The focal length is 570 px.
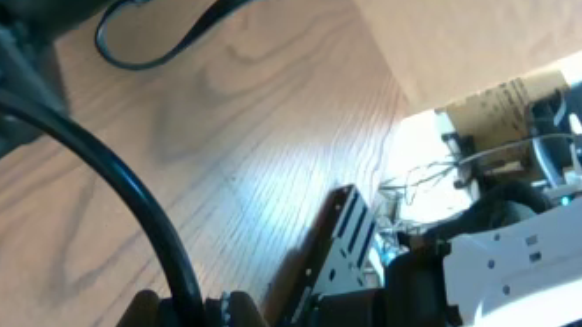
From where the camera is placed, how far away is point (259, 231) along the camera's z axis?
0.519 m

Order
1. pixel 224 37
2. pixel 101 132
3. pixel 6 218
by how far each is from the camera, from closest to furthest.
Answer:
pixel 6 218, pixel 101 132, pixel 224 37

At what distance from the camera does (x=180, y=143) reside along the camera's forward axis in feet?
1.510

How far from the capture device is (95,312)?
344 mm

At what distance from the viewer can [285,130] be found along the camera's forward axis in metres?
0.611

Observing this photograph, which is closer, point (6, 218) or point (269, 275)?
point (6, 218)

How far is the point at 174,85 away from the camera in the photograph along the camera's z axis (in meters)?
0.476

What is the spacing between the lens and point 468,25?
903 millimetres

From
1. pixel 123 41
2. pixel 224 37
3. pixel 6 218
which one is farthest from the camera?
pixel 224 37

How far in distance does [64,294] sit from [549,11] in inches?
30.99

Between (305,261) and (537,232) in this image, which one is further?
(305,261)

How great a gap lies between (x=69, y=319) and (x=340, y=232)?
0.322 metres

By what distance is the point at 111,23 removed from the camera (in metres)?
0.431

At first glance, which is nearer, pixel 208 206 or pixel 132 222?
pixel 132 222

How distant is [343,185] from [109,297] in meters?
0.381

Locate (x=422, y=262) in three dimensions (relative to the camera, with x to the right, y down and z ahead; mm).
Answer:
(89, 69, 426)

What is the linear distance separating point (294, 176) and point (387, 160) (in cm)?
26.5

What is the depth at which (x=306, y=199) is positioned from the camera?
60.7 centimetres

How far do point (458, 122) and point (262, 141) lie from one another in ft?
11.764

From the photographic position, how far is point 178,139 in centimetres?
46.0

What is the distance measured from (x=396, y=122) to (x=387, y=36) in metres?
0.144

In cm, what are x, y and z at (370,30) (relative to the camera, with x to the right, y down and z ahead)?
(12.4, -21.5, 94.2)

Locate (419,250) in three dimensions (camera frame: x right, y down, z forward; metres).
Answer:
(0.089, 0.061, 0.434)
